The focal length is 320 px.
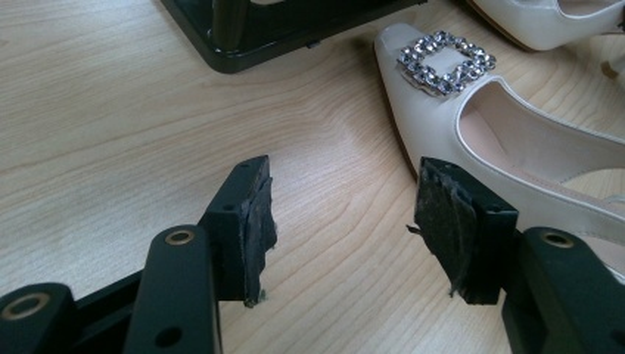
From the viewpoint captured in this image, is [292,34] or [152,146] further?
[292,34]

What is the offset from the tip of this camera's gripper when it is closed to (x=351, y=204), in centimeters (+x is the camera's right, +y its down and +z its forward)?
(1.1, 1.3, 6.2)

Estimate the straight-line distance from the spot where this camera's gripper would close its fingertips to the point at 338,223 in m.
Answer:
0.059

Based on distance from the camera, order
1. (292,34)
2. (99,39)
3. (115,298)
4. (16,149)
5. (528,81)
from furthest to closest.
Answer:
(528,81) → (292,34) → (99,39) → (16,149) → (115,298)

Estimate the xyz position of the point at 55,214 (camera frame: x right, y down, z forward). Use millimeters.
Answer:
(-103, 15, 127)

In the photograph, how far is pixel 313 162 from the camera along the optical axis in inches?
6.91

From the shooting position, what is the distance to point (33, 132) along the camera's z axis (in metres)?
0.135

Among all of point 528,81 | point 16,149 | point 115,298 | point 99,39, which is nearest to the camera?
point 115,298

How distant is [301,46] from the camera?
0.669ft

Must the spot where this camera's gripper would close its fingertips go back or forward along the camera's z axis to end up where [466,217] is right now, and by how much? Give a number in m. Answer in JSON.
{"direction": "back", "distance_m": 0.034}

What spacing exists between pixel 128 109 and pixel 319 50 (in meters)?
0.119

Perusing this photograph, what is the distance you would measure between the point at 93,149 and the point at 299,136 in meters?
0.098

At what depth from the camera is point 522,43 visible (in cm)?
29.1

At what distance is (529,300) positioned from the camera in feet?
0.218

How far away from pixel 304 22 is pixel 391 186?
4.48 inches

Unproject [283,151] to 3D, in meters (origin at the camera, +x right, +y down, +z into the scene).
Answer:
(-0.016, -0.014, 0.173)

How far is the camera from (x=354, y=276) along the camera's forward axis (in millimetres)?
159

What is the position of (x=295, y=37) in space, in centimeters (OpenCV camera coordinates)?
(-1.0, -8.5, 19.4)

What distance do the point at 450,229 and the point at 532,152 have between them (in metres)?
0.150

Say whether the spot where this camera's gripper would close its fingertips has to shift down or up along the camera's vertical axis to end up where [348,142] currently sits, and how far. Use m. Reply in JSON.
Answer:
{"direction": "up", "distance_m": 0.022}

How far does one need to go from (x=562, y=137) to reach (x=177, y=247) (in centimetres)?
20.8

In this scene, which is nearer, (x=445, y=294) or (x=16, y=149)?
(x=16, y=149)

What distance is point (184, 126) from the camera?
0.522ft

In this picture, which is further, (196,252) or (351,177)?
(351,177)

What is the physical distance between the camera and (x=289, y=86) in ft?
0.625

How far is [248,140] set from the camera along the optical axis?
0.550ft

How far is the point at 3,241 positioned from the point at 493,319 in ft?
0.752
